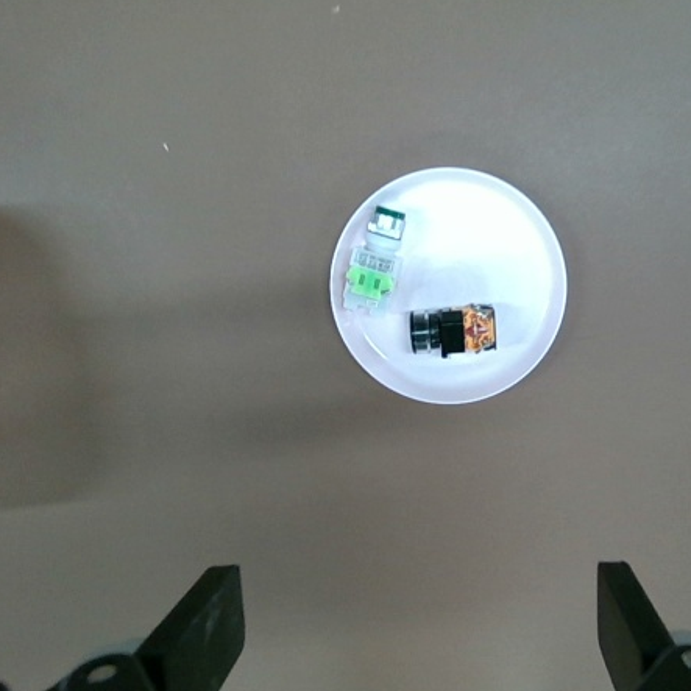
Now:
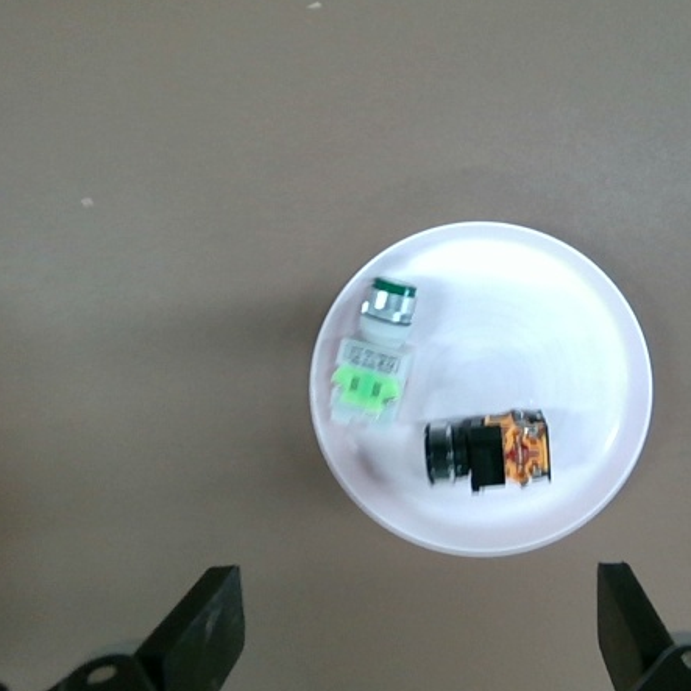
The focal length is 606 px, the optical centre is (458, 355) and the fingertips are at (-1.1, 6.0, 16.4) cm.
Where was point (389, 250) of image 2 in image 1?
[387, 186]
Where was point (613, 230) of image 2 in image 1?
[544, 178]
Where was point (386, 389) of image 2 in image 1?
[383, 283]
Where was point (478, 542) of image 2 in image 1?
[444, 395]
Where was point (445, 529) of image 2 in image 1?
[422, 387]
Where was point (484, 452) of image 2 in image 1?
[451, 329]
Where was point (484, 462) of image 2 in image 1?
[450, 336]
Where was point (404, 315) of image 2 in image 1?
[397, 233]
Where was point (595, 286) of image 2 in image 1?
[530, 217]
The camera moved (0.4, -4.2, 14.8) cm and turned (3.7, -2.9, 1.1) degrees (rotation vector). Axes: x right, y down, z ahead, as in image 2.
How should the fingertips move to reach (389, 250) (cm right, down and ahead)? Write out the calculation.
Same point in image 1: (387, 186)
Lens distortion: small
Without the rotation = (387, 186) rotated by (-3.7, 2.9, -1.1) degrees = (416, 229)
Shift in x = 416 − 389 = 27 px
Pixels from centre = 416 − 458 = -42 px
Depth = (focal length × move right − pixels from centre × move ahead) / shift = (606 × 0.4 − (-42) × 14.8) / 27 = (242.4 − (-621.6)) / 27 = 864 / 27 = 32.0 cm
Right of the camera = (x − centre x) × depth / focal length = (389 − 458) × 32.0 / 606 = -3.6 cm
Down from the camera = (y − centre y) × depth / focal length = (250 − 355) × 32.0 / 606 = -5.5 cm
Offset = (right, down, depth) − fingertips = (-3.6, -5.5, 32.0) − (-1.1, 6.0, 16.4) = (-2.5, -11.5, 15.6) cm
Would closing now pinch that exact spot? no
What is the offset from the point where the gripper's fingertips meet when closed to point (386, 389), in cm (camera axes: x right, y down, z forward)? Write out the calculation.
Same point in image 1: (383, 283)
Lens distortion: small
Without the rotation = (383, 283) rotated by (-3.7, 2.9, -1.1) degrees = (413, 324)
Shift in y = 324 − 389 = -65 px
Pixels from centre = 324 − 355 = -31 px
Depth = (focal length × move down − pixels from centre × move ahead) / shift = (606 × (-4.2) − (-31) × 14.8) / (-65) = (-2545.2 − (-458.8)) / (-65) = -2086.4 / (-65) = 32.1 cm
Right of the camera = (x − centre x) × depth / focal length = (386 − 458) × 32.1 / 606 = -3.8 cm
Down from the camera = (y − centre y) × depth / focal length = (389 − 355) × 32.1 / 606 = 1.8 cm
Offset = (right, down, depth) − fingertips = (-3.8, 1.8, 32.1) − (-1.1, 6.0, 16.4) = (-2.7, -4.2, 15.7) cm
Would closing now pinch that exact spot? no
